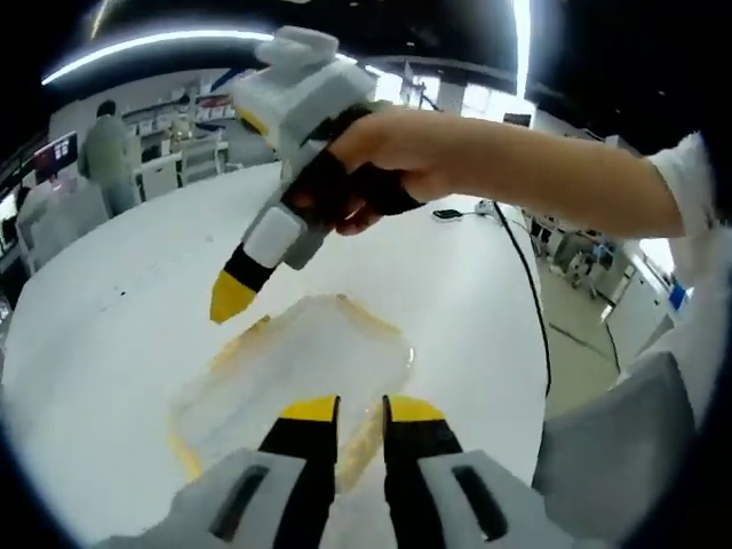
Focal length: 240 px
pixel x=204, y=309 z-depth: 26.8 centimeters
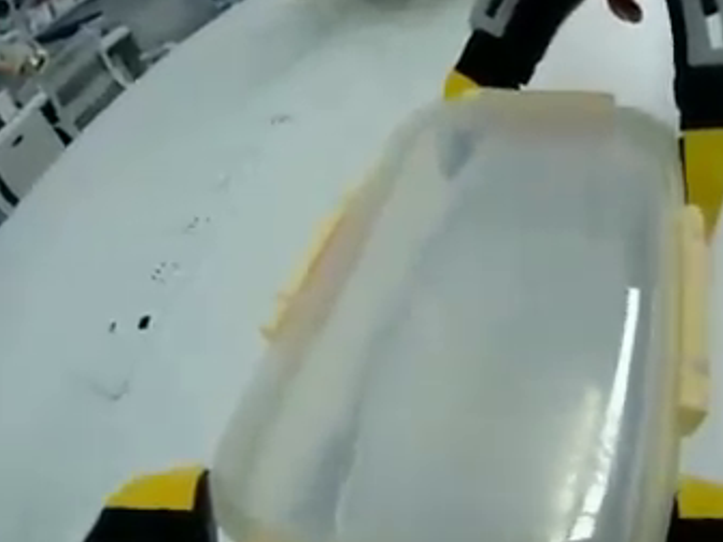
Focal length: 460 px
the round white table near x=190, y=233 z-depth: 32.3 centimeters
